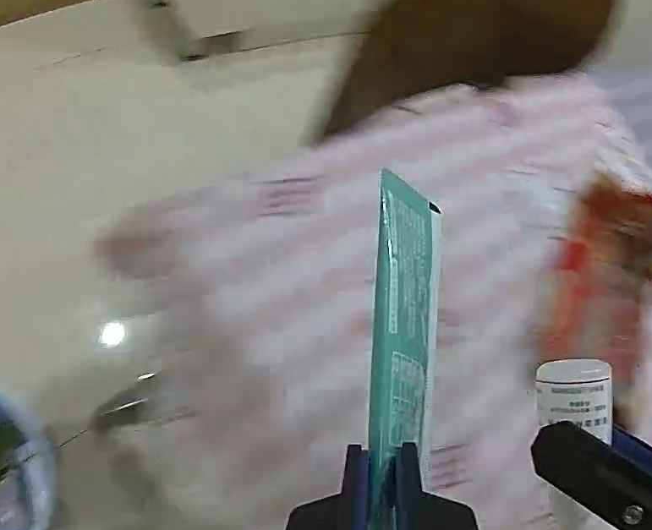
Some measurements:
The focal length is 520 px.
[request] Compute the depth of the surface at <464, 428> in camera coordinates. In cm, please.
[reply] 23.1 cm.
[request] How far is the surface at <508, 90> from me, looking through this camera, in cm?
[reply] 36.5 cm.
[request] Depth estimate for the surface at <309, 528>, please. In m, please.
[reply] 0.080 m.
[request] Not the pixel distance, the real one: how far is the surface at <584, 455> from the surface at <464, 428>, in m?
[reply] 0.109 m.
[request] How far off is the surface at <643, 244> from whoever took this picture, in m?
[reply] 0.341 m.
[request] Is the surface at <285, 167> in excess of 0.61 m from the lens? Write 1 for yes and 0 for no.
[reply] 0
